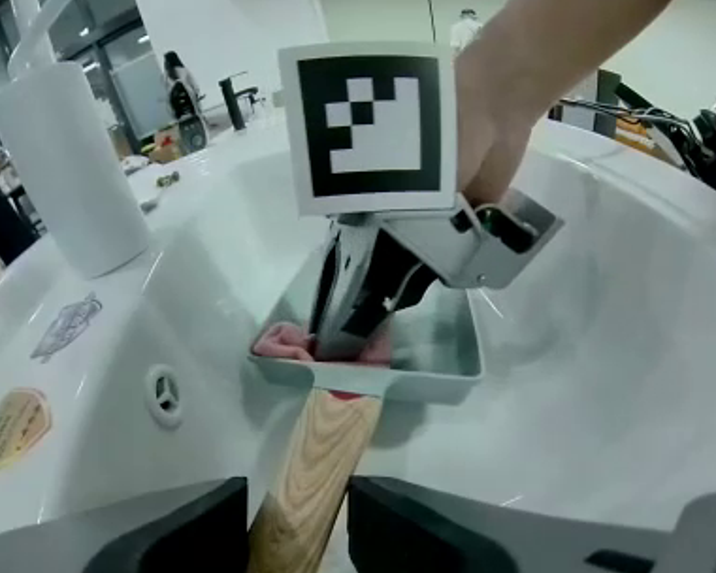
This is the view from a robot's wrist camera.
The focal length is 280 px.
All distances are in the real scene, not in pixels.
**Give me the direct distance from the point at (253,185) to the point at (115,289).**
Close to 242 millimetres.

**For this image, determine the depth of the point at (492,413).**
It's about 192 millimetres away.

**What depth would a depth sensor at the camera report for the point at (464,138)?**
That's 123 millimetres.

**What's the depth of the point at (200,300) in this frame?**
About 158 millimetres from the camera.

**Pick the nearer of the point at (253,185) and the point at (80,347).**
The point at (80,347) is nearer the lens.

